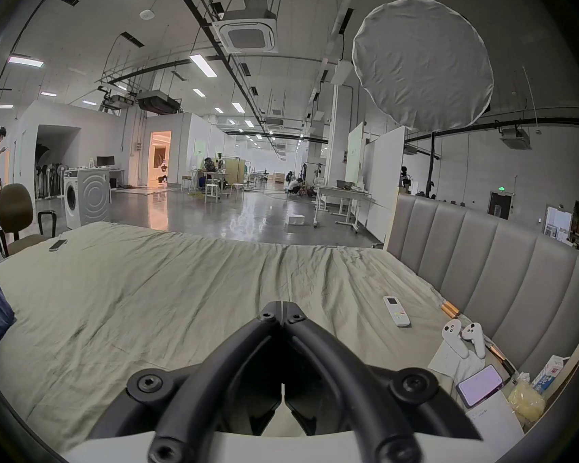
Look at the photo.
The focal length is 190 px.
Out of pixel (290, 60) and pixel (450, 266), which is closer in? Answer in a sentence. Comparing pixel (290, 60) with pixel (450, 266), the nearer to the camera is pixel (450, 266).
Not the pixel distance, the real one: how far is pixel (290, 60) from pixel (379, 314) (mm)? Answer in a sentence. The vector from pixel (290, 60) to pixel (379, 314) has a length of 7117 mm.
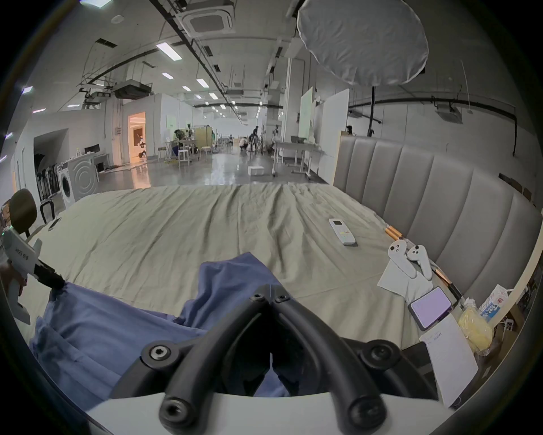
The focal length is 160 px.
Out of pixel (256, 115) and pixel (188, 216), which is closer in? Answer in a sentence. Comparing pixel (256, 115) with pixel (188, 216), the nearer to the camera is pixel (188, 216).
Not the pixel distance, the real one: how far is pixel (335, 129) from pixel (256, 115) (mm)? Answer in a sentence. The vector from pixel (335, 129) to pixel (256, 115) has a length of 4968 mm.
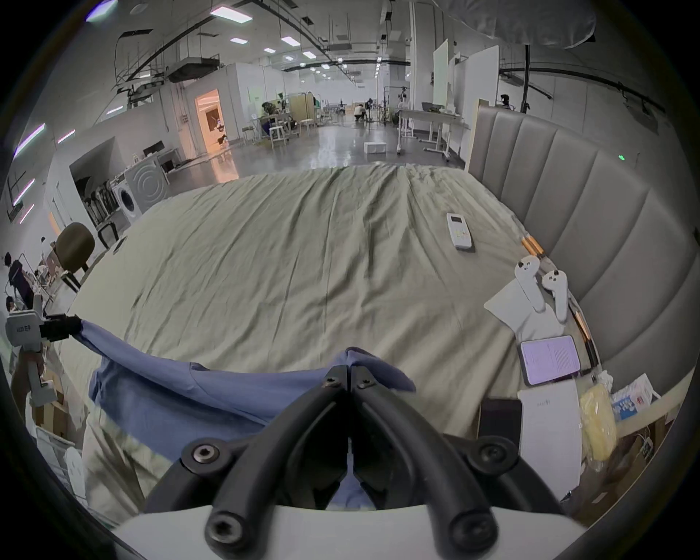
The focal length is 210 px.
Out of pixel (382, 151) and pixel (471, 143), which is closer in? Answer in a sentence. Comparing pixel (382, 151) with pixel (471, 143), the nearer to the camera is pixel (471, 143).
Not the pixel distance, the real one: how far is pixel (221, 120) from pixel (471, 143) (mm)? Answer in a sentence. The vector from pixel (221, 120) to pixel (471, 143) has a length of 7886 mm.
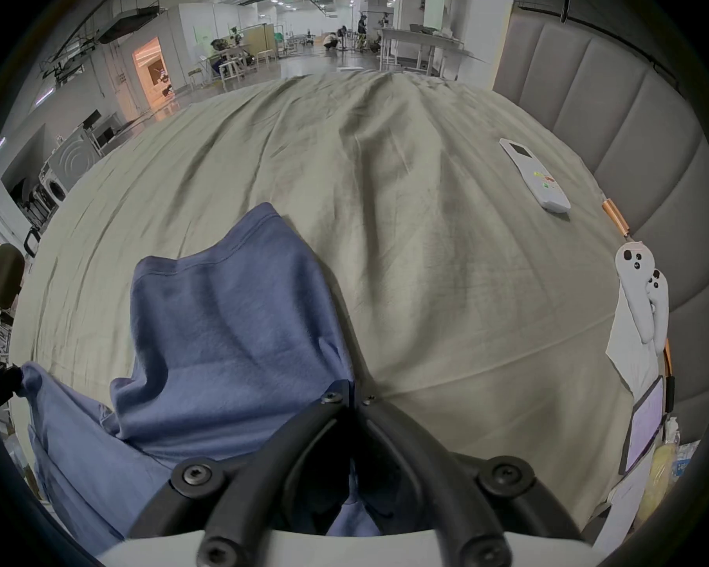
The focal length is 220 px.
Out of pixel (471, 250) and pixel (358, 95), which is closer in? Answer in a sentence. Comparing pixel (471, 250) with pixel (358, 95), the nearer to the camera is pixel (471, 250).
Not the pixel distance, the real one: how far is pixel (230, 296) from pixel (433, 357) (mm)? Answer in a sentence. The vector from pixel (230, 296) to pixel (433, 357) has a length of 131 mm.
